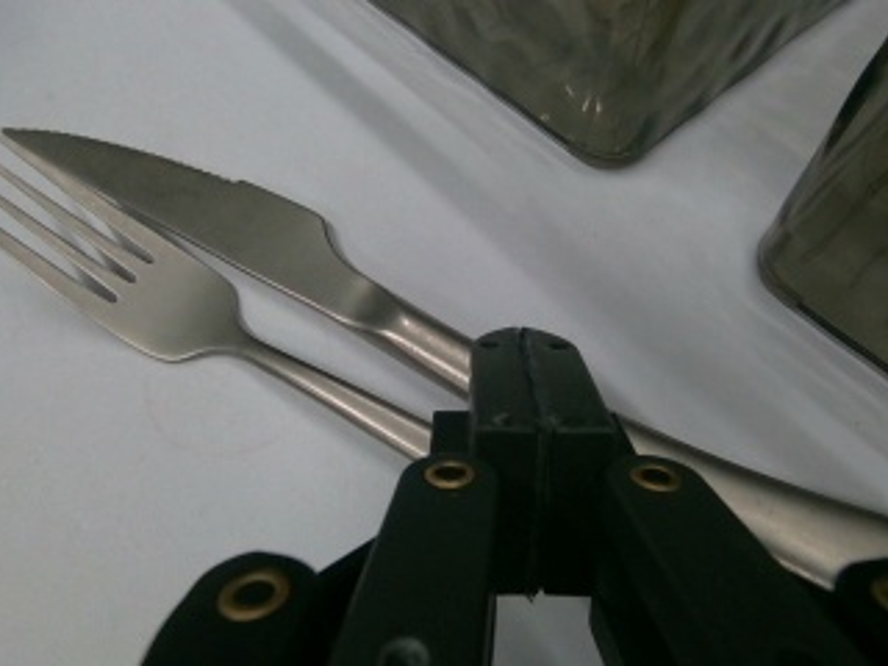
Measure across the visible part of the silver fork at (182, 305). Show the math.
Physical span ≈ 2.3 cm
Endpoints: (150, 354), (209, 266)
Apparent span = √((209 - 150)² + (354 - 266)²) = 106 px
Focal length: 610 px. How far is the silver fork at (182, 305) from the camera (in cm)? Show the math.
Distance = focal length · physical span / apparent span = 610 · 2.3 / 106 = 13.2 cm
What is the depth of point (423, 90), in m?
0.159
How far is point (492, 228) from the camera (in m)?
0.137
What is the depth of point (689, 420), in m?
0.113
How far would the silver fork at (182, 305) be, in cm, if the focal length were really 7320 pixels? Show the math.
Distance = focal length · physical span / apparent span = 7320 · 2.3 / 106 = 158.8 cm
